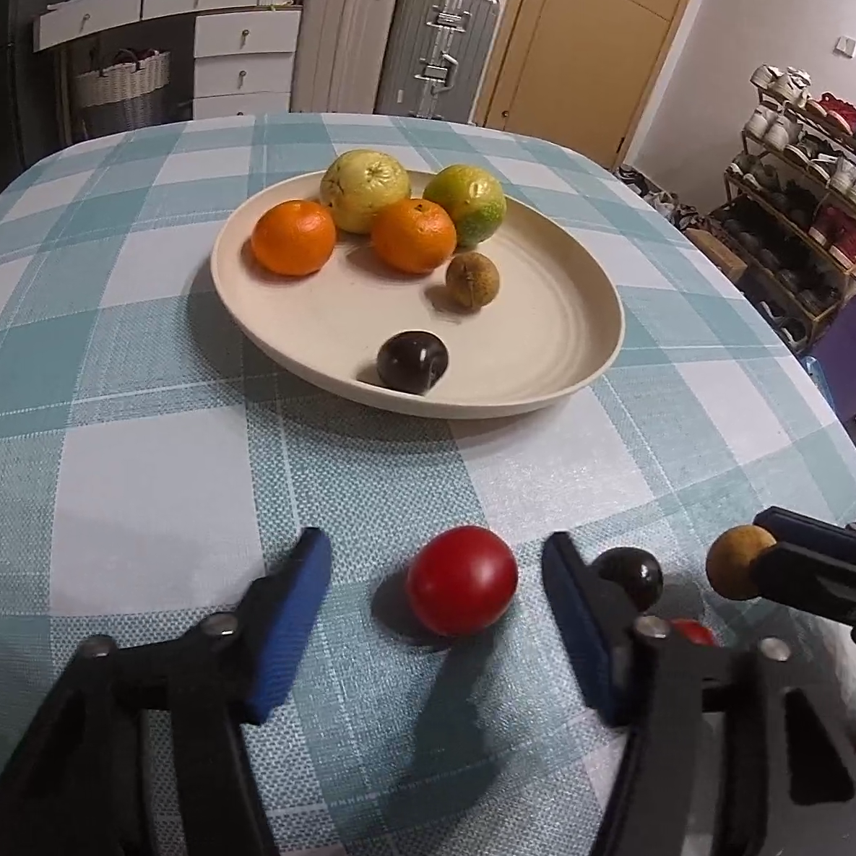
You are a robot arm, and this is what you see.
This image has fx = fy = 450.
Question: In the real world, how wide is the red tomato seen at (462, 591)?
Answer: Around 3.1 cm

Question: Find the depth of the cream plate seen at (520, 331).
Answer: Around 21.0 cm

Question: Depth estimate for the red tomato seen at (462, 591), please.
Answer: Around 10.7 cm

